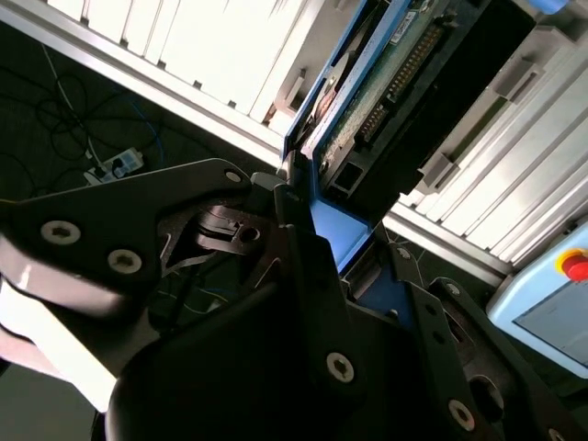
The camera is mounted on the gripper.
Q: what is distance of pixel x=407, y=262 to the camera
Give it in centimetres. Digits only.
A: 12
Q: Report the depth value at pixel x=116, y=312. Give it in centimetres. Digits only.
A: 7
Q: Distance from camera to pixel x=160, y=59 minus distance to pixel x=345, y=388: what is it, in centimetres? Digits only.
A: 30
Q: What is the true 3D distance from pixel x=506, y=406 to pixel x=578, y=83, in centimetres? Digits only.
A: 39
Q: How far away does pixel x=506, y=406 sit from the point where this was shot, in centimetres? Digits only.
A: 9
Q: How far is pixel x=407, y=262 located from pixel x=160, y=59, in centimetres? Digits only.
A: 34
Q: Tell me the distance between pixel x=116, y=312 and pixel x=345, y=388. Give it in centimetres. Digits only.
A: 4
